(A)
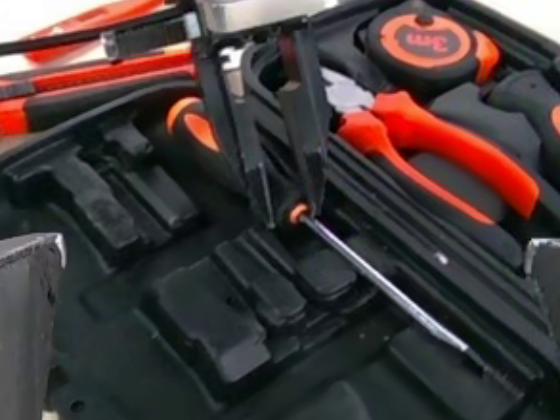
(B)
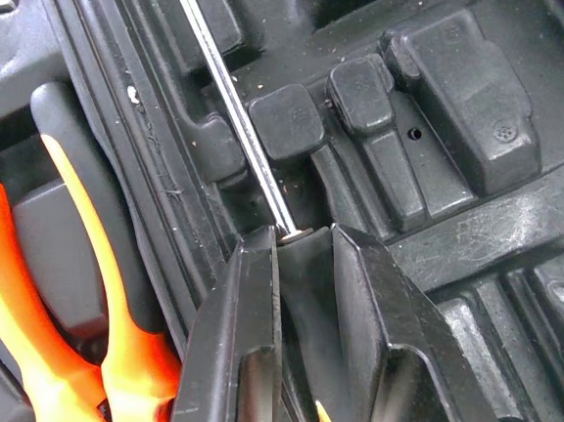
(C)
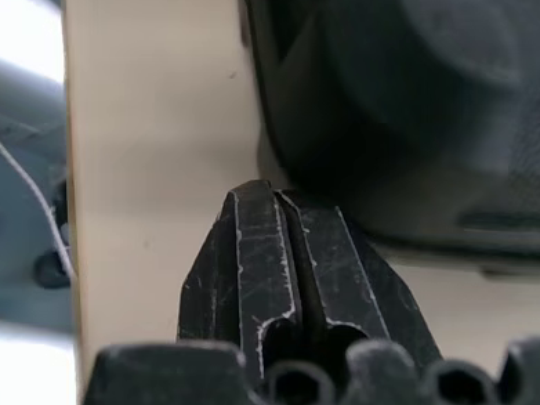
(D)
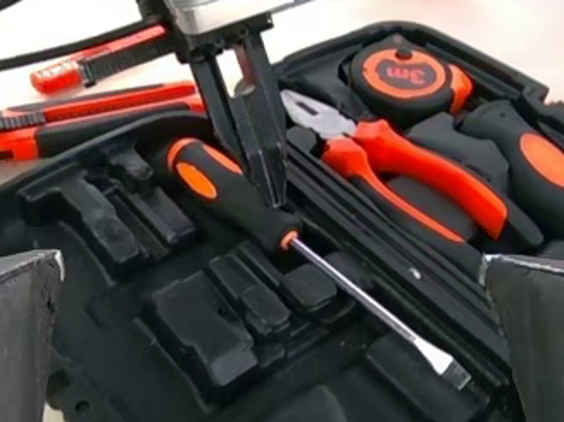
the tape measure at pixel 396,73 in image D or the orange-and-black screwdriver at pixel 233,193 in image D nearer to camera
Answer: The orange-and-black screwdriver
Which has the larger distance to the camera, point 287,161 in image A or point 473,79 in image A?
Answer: Point 473,79 in image A
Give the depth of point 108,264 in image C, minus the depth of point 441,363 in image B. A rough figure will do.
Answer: 7 cm
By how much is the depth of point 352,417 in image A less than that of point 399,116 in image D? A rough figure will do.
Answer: 13 cm
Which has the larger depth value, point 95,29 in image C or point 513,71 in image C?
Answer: Point 95,29 in image C
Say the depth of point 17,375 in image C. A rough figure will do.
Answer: About 27 cm
